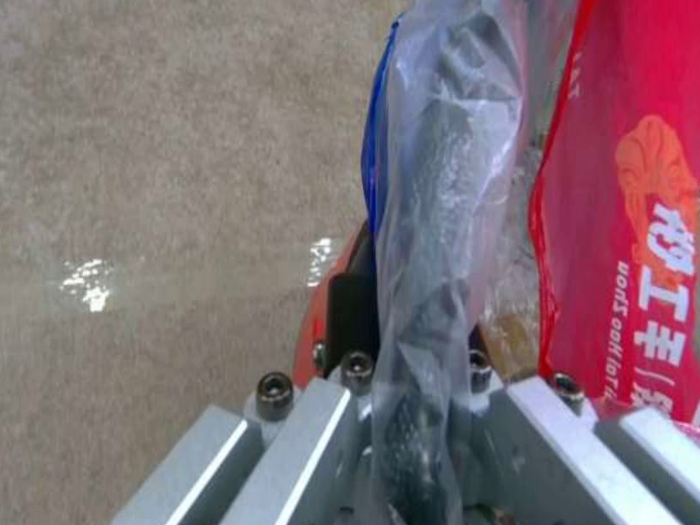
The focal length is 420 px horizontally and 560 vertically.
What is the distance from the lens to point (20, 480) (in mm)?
333

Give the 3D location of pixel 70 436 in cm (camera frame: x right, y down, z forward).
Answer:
(-23.8, 11.1, 35.1)

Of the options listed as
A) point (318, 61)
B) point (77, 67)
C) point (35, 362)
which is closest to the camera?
point (35, 362)

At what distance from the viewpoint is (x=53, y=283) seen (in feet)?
1.288

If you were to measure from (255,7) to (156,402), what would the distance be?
42.4 centimetres

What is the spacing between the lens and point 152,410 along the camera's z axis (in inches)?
14.68

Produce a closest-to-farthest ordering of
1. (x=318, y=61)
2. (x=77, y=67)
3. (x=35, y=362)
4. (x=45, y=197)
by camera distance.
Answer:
1. (x=35, y=362)
2. (x=45, y=197)
3. (x=77, y=67)
4. (x=318, y=61)

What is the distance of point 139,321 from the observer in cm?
39.8

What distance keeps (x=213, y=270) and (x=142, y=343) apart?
0.279 ft

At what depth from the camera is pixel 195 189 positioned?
46.2cm

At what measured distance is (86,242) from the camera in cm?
41.4

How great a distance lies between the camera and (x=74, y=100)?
46.8cm

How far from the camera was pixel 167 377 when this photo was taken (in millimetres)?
386

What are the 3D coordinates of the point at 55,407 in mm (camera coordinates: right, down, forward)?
(-254, 94, 356)

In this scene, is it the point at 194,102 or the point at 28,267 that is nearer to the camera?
the point at 28,267

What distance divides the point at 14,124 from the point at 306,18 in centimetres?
37.1

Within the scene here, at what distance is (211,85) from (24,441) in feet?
1.127

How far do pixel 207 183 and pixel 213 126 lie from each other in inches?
2.51

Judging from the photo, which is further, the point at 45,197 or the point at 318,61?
the point at 318,61

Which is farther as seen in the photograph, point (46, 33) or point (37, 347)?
point (46, 33)

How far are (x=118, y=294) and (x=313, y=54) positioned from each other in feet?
1.132

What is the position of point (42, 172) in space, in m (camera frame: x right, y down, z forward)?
(-0.320, -0.070, 0.429)

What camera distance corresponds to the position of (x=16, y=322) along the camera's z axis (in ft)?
1.225
